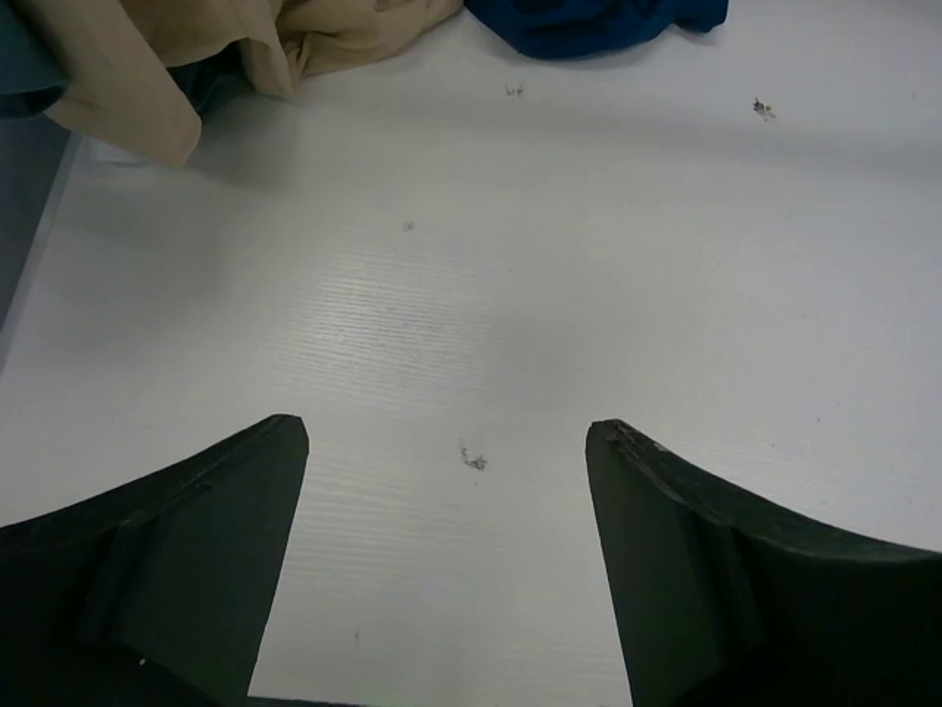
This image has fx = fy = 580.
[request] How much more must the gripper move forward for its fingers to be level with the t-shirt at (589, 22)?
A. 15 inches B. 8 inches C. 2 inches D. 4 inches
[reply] A
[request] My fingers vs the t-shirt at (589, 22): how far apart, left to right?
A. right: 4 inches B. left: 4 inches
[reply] A
